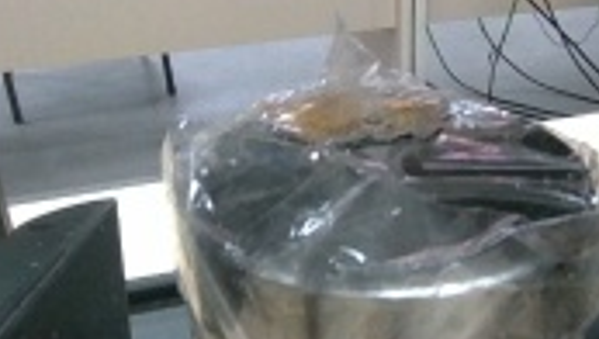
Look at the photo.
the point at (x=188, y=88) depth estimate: 2203 mm.
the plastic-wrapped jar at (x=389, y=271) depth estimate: 75 mm.
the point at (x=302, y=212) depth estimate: 83 mm.
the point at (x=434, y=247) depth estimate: 77 mm.
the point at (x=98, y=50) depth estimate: 1483 mm.
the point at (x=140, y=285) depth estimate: 251 mm.
